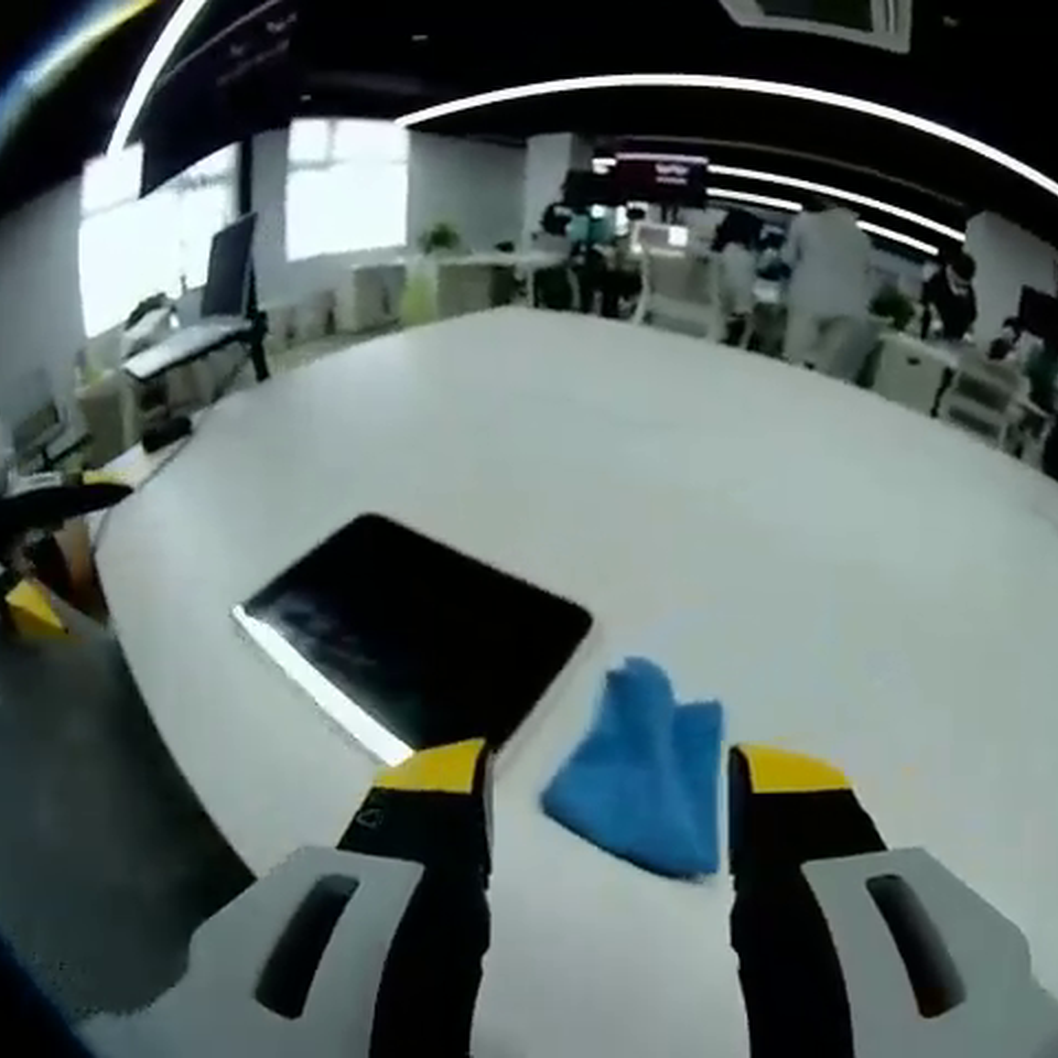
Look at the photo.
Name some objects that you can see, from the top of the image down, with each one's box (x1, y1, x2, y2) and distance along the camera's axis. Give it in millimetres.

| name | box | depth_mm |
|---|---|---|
| computer monitor | [611, 152, 708, 209] | 2280 |
| computer monitor | [562, 170, 619, 212] | 3417 |
| green plant | [419, 223, 463, 253] | 3666 |
| office chair | [633, 249, 725, 342] | 1991 |
| office chair | [531, 262, 582, 311] | 4095 |
| black tablet | [234, 514, 591, 763] | 272 |
| blue cloth | [542, 657, 723, 877] | 201 |

